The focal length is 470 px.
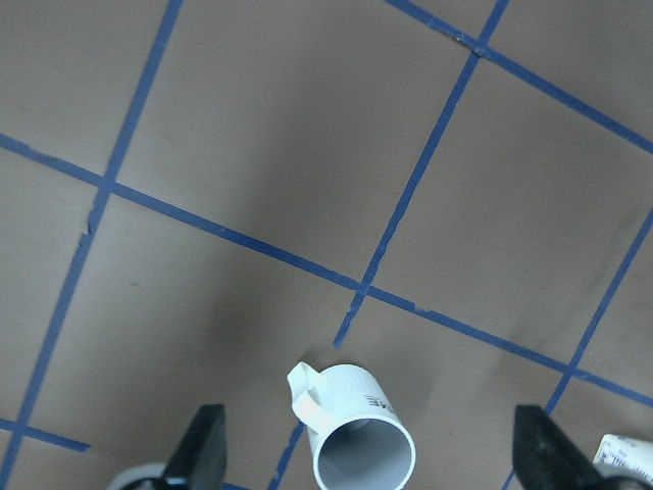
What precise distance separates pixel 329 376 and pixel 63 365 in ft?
0.81

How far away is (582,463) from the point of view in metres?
0.11

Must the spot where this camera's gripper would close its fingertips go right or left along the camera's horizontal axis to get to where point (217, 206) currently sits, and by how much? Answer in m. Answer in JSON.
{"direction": "left", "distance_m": 0.115}

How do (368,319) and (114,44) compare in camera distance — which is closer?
(114,44)

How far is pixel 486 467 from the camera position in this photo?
53.0 cm

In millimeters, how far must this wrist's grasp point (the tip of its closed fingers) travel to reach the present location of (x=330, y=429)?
221

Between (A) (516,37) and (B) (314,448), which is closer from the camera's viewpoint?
(B) (314,448)

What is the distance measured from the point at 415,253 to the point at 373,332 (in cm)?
8.9

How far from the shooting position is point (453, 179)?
0.46 meters

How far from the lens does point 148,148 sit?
41.4cm

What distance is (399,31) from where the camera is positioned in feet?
1.38

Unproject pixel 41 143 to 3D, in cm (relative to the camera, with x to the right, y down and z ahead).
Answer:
(-24.5, -8.5, 39.8)

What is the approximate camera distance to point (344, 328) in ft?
1.54

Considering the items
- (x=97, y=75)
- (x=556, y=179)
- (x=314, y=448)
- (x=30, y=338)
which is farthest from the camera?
(x=556, y=179)

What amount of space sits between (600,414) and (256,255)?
43.0 cm

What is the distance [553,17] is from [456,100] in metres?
0.11

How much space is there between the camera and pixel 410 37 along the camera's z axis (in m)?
0.42

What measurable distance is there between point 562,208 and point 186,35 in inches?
15.48

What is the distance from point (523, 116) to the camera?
1.489 ft

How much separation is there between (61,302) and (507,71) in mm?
458

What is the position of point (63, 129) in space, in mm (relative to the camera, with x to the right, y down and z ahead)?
(-227, -98, 400)

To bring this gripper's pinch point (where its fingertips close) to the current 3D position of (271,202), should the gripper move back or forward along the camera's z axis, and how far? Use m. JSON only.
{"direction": "forward", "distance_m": 0.277}

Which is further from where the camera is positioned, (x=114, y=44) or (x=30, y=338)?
(x=30, y=338)

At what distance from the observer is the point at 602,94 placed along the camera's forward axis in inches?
17.65

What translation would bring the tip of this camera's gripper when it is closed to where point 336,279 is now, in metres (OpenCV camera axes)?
(-0.007, -0.025, 0.297)

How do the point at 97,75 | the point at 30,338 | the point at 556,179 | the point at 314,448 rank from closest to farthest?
the point at 314,448
the point at 97,75
the point at 30,338
the point at 556,179

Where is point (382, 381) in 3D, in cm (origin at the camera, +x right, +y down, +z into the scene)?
(5.3, 14.1, 48.5)
